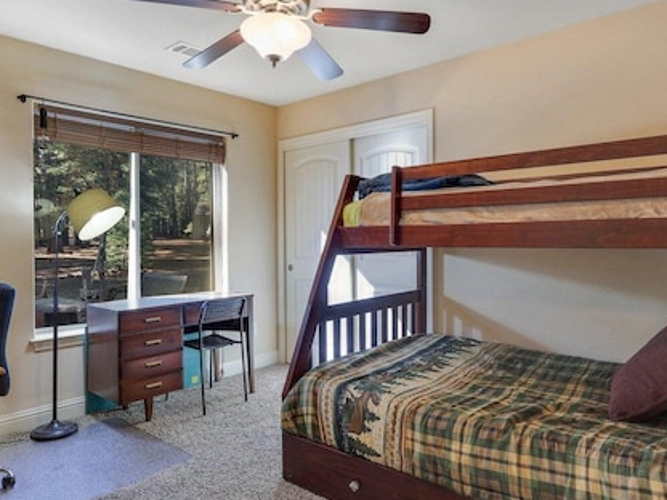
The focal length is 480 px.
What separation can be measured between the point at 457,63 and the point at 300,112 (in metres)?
1.54

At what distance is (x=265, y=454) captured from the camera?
8.93 ft

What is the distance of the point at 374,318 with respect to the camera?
313cm

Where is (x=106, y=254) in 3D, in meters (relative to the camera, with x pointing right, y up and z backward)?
(-1.70, -0.03, -3.53)

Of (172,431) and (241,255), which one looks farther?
(241,255)

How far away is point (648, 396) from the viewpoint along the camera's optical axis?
186 cm

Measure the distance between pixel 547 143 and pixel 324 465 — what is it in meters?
2.33

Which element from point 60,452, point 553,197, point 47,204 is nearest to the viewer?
point 553,197

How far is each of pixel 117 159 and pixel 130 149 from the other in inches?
5.0

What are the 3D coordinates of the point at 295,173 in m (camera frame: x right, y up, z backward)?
(-0.36, 0.71, -4.49)

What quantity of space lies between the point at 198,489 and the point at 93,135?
95.7 inches

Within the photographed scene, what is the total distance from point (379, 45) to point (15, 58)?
233cm

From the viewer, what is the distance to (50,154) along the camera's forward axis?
3191 millimetres

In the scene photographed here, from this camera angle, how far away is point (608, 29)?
2.86m

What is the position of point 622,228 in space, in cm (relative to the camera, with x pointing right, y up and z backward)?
(103, 8, -178)

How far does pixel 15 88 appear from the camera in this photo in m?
2.95

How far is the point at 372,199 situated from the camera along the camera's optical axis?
250cm

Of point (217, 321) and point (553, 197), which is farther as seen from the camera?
point (217, 321)

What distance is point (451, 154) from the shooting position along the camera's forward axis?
3.50 metres

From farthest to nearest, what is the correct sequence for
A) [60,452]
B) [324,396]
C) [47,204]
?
[47,204] → [60,452] → [324,396]

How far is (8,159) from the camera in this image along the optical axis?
116 inches

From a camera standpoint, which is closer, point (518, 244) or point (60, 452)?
point (518, 244)

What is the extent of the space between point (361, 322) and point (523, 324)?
1076mm
